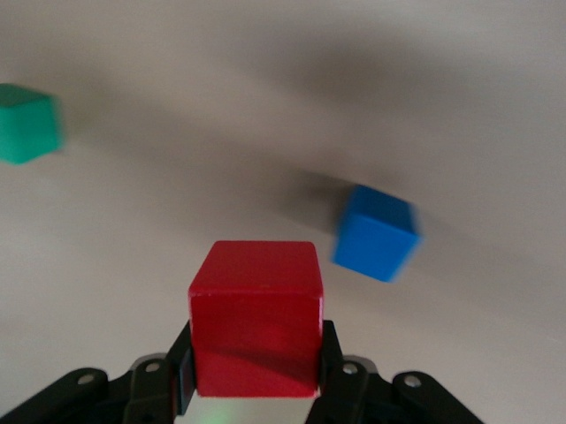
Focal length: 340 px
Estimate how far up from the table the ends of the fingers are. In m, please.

approx. 0.152m

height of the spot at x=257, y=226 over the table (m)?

approx. 0.000m

